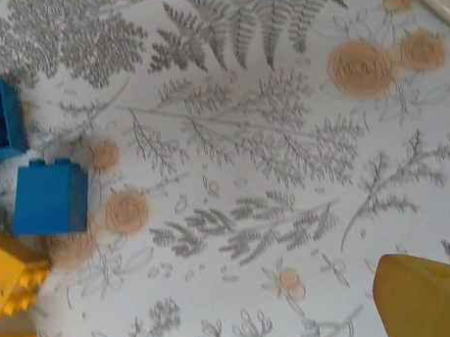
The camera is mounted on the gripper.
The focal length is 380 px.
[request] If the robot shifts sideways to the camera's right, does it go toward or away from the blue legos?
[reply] away from
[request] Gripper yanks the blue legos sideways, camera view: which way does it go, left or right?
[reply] right
